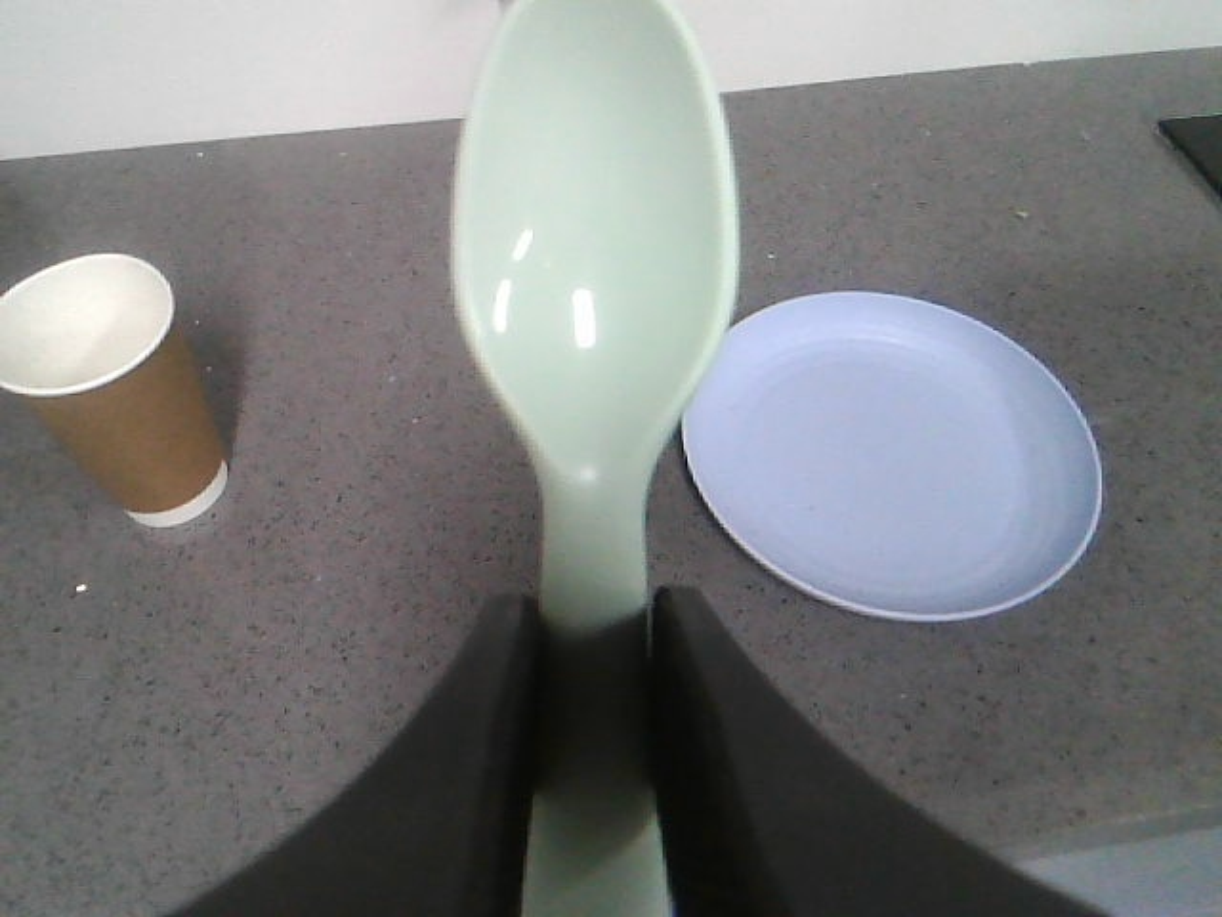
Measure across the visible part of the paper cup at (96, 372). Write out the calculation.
Physical size ≈ 14.1 cm
Endpoints: (61, 265), (147, 524)
Apparent size = sqrt((147 - 61)^2 + (524 - 265)^2) = 273 px
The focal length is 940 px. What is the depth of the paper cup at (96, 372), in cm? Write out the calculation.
Distance = focal length * physical size / apparent size = 940 * 14.1 / 273 = 48.5 cm
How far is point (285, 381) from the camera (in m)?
0.584
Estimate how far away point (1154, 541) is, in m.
0.505
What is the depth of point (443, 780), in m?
0.077
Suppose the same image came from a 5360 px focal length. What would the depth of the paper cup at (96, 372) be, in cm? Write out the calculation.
Distance = focal length * physical size / apparent size = 5360 * 14.1 / 273 = 276.8 cm
